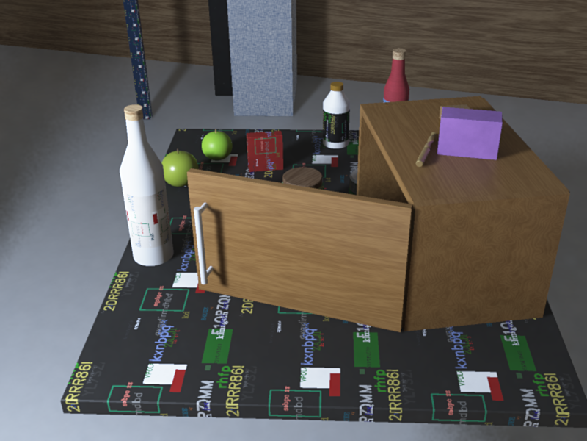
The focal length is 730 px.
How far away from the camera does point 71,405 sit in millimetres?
1079

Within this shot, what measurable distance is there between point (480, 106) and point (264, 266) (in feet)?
1.712

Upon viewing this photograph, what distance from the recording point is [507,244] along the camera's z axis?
44.34 inches

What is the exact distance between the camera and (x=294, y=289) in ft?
3.990

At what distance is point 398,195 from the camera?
4.881 feet

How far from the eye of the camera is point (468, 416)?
3.452ft

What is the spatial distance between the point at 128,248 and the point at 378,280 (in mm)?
523

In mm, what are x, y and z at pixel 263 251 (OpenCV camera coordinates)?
(-49, 50, 1196)

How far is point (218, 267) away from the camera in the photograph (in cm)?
124.9

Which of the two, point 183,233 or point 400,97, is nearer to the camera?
point 183,233

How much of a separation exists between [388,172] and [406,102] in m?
0.148

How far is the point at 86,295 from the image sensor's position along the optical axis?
2.537m

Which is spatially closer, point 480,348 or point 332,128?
point 480,348

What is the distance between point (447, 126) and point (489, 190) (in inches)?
5.44

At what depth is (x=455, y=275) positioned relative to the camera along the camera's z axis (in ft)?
3.758

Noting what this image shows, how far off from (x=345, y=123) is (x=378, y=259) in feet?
2.205

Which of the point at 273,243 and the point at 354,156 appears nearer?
the point at 273,243

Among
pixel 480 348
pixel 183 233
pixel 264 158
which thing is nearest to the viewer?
pixel 480 348

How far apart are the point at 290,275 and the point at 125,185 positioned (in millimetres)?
335

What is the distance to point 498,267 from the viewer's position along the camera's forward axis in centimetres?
114.8

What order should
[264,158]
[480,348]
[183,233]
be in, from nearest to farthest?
1. [480,348]
2. [183,233]
3. [264,158]

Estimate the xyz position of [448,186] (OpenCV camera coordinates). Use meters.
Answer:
(0.239, -0.052, 1.115)

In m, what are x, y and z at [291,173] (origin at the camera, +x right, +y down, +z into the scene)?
(-0.004, -0.092, 1.437)
